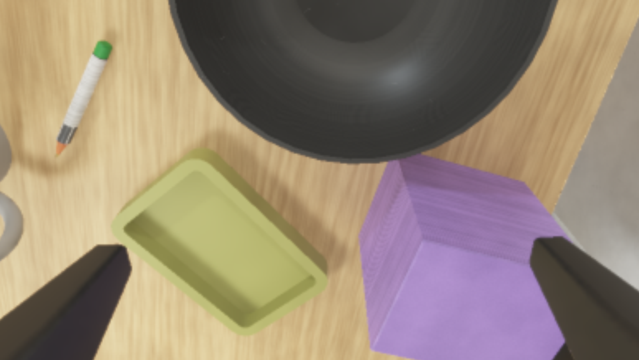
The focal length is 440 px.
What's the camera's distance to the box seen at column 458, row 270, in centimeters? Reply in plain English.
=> The estimated depth of the box seen at column 458, row 270 from the camera is 20.5 cm.
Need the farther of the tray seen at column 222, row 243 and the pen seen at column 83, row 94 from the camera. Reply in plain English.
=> Ranking the tray seen at column 222, row 243 and the pen seen at column 83, row 94 by depth, the farther comes out as the tray.
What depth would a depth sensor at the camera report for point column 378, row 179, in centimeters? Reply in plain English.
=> The z-distance from the camera to point column 378, row 179 is 29.2 cm.
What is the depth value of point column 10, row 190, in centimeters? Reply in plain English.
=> Looking through the camera, point column 10, row 190 is about 30.1 cm away.
